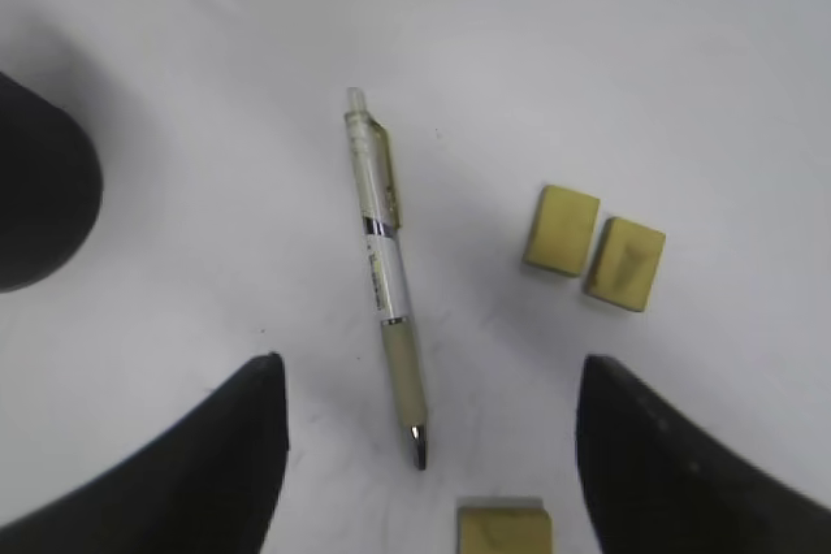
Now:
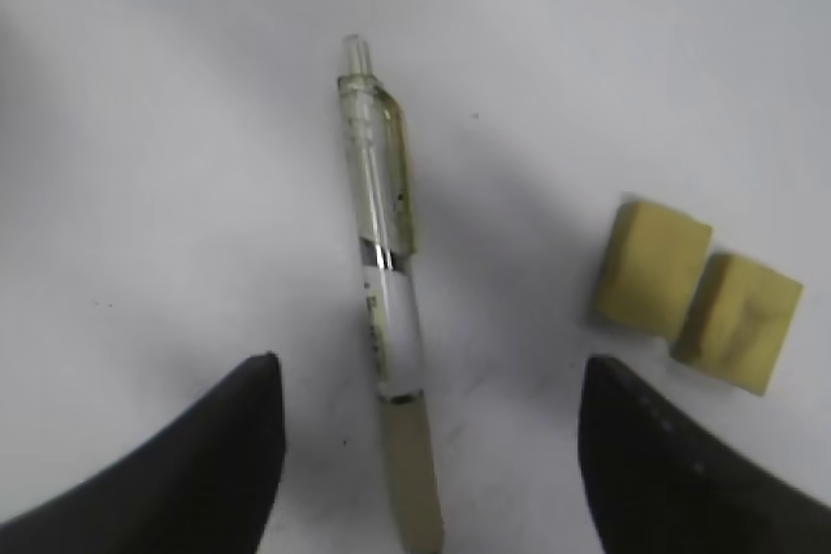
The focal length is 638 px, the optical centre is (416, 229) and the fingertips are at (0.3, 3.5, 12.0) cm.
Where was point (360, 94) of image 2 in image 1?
[359, 123]
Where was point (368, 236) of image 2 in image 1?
[368, 215]
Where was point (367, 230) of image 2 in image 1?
[367, 211]
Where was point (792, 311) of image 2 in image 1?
[660, 252]
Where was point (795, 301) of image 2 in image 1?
[661, 245]
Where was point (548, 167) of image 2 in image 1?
[489, 164]
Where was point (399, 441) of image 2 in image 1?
[395, 348]
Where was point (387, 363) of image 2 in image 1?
[384, 298]
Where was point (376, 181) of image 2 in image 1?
[371, 179]
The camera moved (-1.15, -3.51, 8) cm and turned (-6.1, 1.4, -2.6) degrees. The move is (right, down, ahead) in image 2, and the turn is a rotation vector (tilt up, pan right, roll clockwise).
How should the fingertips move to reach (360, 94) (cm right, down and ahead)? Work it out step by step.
Same point in image 1: (359, 123)
Lens distortion: small
Corrected for the turn = (359, 123) rotated by (6.1, -1.4, 2.6) degrees = (348, 48)
Parallax in y = 48 - 94 = -46 px
Pixels from centre = 48 - 229 = -181 px
Depth = (focal length · move down - pixels from centre · move ahead) / parallax = (638 · (-3.51) - (-181) · 8) / (-46) = (-2239.38 - (-1448)) / (-46) = -791.38 / (-46) = 17.2 cm
Right of the camera = (x - centre x) · depth / focal length = (360 - 416) · 17.2 / 638 = -1.5 cm
Down from the camera = (y - centre y) · depth / focal length = (94 - 229) · 17.2 / 638 = -3.6 cm
Offset = (right, down, depth) - fingertips = (-1.5, -3.6, 17.2) - (0.3, 3.5, 12.0) = (-1.8, -7.1, 5.2) cm
Between the fingers? no
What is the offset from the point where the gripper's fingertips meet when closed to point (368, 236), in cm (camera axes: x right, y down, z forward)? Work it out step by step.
Same point in image 1: (368, 215)
Lens distortion: small
Corrected for the turn = (368, 215) rotated by (6.1, -1.4, 2.6) degrees = (354, 144)
Parallax in y = 144 - 236 = -92 px
Pixels from centre = 144 - 229 = -85 px
Depth = (focal length · move down - pixels from centre · move ahead) / parallax = (638 · (-3.51) - (-85) · 8) / (-92) = (-2239.38 - (-680)) / (-92) = -1559.38 / (-92) = 16.9 cm
Right of the camera = (x - centre x) · depth / focal length = (368 - 416) · 16.9 / 638 = -1.3 cm
Down from the camera = (y - centre y) · depth / focal length = (236 - 229) · 16.9 / 638 = 0.2 cm
Offset = (right, down, depth) - fingertips = (-1.3, 0.2, 16.9) - (0.3, 3.5, 12.0) = (-1.6, -3.3, 4.9) cm
Between the fingers? no
